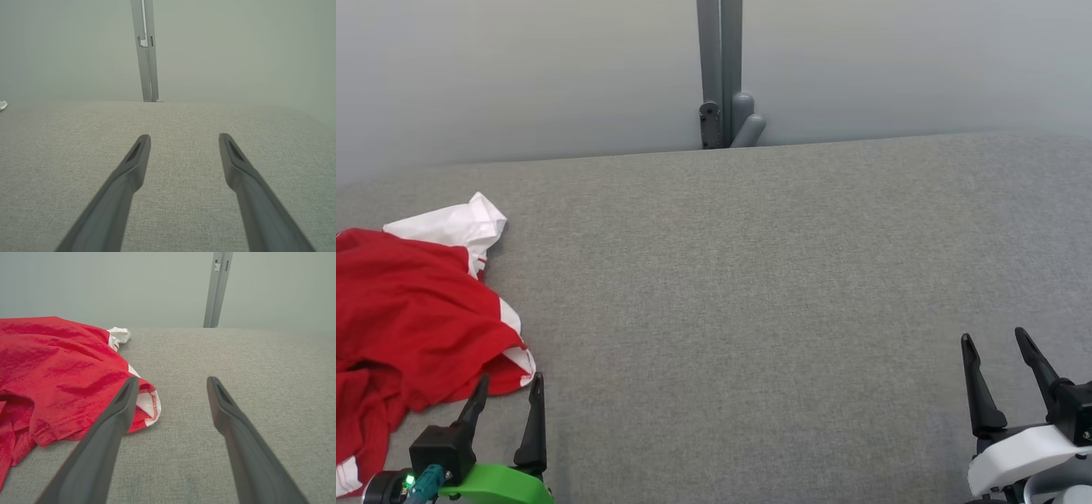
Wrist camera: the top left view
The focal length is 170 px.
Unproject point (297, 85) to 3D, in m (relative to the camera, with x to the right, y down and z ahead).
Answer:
(0.534, -0.171, 0.671)

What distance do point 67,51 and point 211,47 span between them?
583mm

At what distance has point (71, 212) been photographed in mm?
202

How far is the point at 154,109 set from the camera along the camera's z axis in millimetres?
421

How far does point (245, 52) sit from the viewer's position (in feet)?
2.095

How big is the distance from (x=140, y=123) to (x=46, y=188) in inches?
7.27

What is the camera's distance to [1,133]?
0.343 metres

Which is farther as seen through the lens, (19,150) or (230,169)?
(19,150)

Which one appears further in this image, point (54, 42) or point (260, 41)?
point (54, 42)

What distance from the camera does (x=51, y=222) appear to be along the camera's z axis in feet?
0.633

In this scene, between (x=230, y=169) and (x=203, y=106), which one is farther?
(x=203, y=106)

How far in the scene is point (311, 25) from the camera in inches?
21.98

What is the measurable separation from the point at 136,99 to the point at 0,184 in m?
0.599

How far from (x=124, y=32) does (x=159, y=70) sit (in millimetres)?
191

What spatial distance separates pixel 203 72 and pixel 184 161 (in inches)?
20.94

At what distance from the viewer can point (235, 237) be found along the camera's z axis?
0.175 meters

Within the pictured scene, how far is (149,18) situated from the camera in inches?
24.58

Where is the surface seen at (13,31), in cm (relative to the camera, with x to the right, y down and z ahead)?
(-63.2, -38.7, 70.2)

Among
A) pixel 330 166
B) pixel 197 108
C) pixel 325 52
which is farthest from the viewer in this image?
pixel 325 52

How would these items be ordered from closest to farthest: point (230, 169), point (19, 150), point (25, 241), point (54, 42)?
point (230, 169)
point (25, 241)
point (19, 150)
point (54, 42)

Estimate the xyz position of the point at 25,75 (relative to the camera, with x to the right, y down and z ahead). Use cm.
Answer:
(-65.6, -23.4, 80.1)

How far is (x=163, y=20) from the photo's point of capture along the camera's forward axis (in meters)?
0.622
